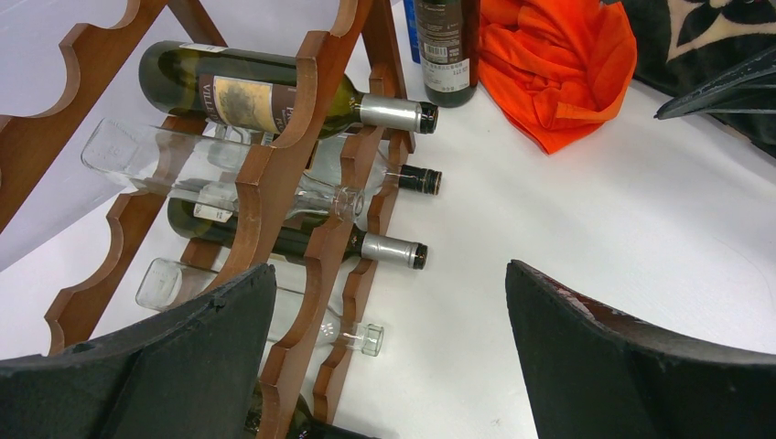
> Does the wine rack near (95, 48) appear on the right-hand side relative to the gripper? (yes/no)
No
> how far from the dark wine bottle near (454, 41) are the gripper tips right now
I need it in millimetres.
381 mm
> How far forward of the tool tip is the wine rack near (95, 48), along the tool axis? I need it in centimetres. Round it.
23 cm
